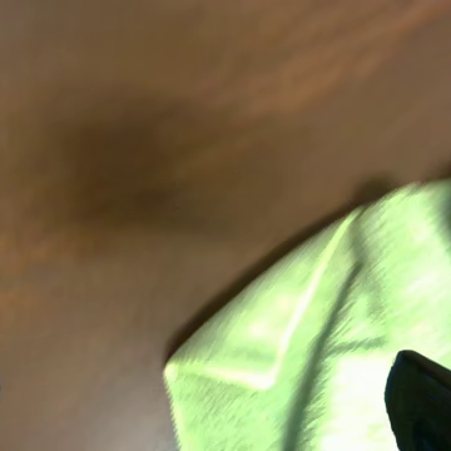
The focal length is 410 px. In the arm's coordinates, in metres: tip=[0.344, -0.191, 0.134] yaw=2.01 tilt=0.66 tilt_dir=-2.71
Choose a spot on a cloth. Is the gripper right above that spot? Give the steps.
Cloth: at (429, 276)
Where the gripper would land: (182, 334)
Gap right in the picture ≈ 0.123 m
Gap up in the picture ≈ 0.032 m
Picture right, in the arm's axes = (cos(yaw), sin(yaw)) = (cos(2.01), sin(2.01)) = (-0.425, 0.905)
Picture up, in the arm's axes = (-sin(yaw), cos(yaw)) = (-0.905, -0.425)
Move = gap right · picture right + gap up · picture up = 0.123 · (-0.425, 0.905) + 0.032 · (-0.905, -0.425) = (-0.081, 0.098) m
Goal = tip + move = (0.344, -0.191) + (-0.081, 0.098) = (0.263, -0.093) m
Length of the move = √((-0.081)² + 0.098²) = 0.127 m
Lined up (within 0.02 m)? 0.127 ≥ 0.02, so no
